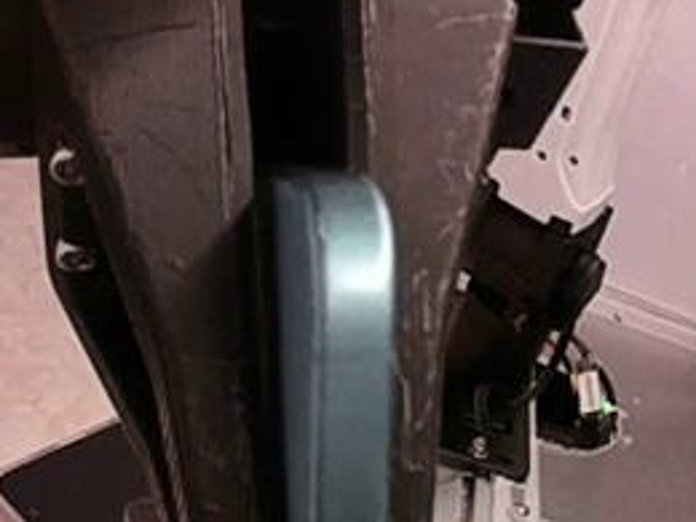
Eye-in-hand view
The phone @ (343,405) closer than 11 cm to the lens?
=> yes
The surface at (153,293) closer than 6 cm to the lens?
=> no
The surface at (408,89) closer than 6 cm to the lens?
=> no
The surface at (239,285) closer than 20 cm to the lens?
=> yes
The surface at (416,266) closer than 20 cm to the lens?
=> yes
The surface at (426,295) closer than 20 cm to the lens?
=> yes
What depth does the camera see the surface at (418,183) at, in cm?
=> 9.7 cm
